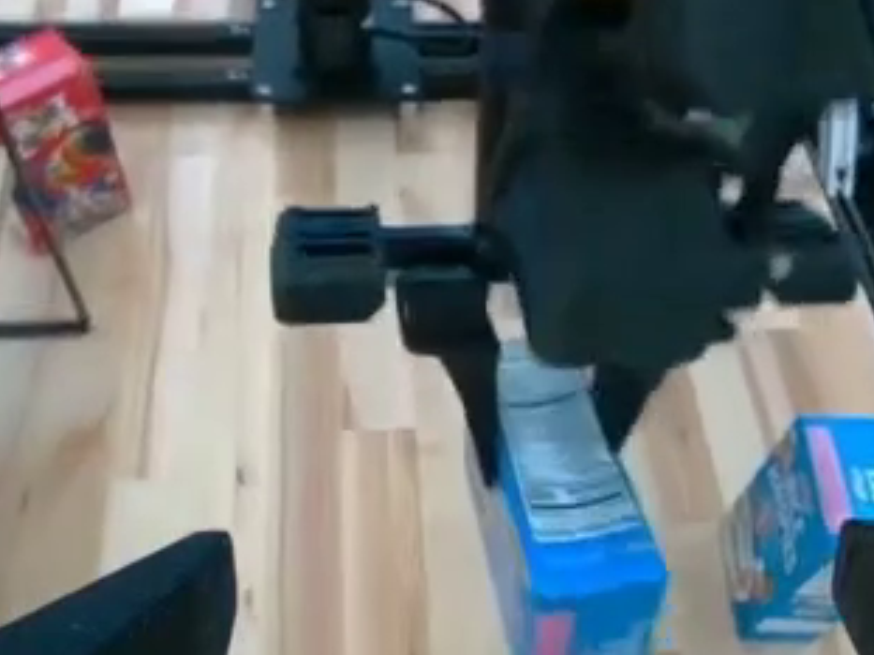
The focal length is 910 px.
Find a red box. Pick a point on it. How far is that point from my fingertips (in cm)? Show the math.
Where the fingertips would meet: pixel (535, 571), depth ≈ 11.0 cm
Red box: pixel (37, 80), depth ≈ 51.5 cm
Forward = object depth - fingertip depth = 51.5 - 11.0 = 40.5 cm
Right of the fingertips ≈ -24.5 cm
Down from the fingertips ≈ -20.8 cm
Total distance = √(forward² + right² + down²) = √(40.5² + (-24.5)² + (-20.8)²) = 51.7 cm
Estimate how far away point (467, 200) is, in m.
0.67
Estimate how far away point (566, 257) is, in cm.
23.4
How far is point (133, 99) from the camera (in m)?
0.69
